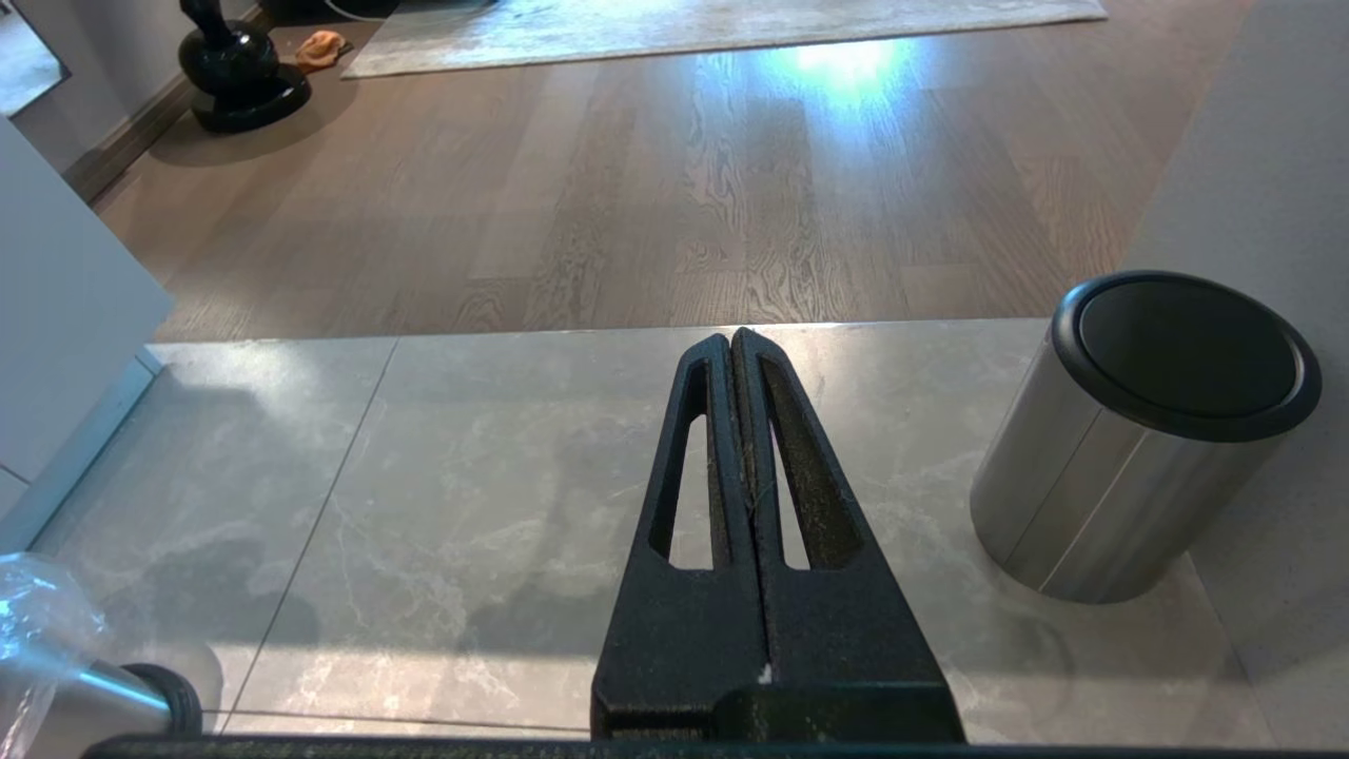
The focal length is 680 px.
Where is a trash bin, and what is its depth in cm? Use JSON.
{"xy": [1173, 377], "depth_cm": 53.9}
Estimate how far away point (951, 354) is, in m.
0.926
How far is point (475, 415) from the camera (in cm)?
94.8
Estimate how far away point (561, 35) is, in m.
1.693
